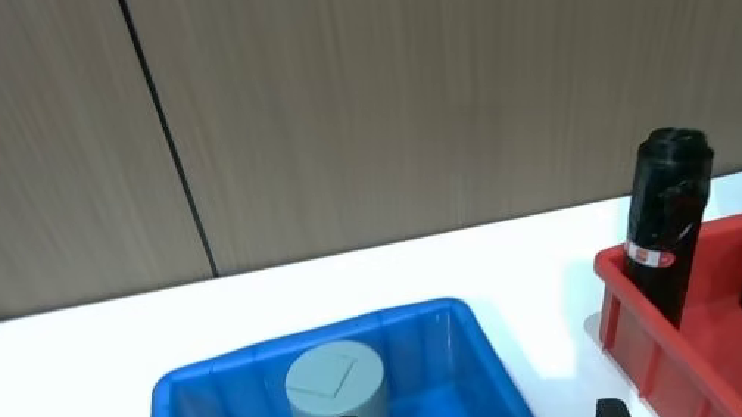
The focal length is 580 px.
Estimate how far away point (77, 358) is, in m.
0.43
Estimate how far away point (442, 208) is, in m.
0.54
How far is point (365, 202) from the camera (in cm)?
51.3
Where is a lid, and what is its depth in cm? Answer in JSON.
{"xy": [336, 377], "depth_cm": 29.0}
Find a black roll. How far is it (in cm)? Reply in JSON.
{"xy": [676, 156], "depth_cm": 32.0}
